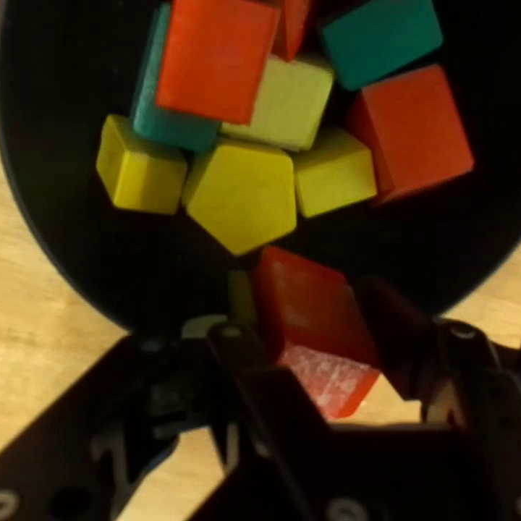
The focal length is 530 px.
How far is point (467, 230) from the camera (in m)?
0.18
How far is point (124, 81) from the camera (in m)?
0.19
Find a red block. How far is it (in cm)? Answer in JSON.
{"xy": [318, 310], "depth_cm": 14.9}
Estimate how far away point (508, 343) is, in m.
0.28
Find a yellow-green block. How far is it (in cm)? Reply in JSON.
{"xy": [289, 101], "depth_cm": 17.2}
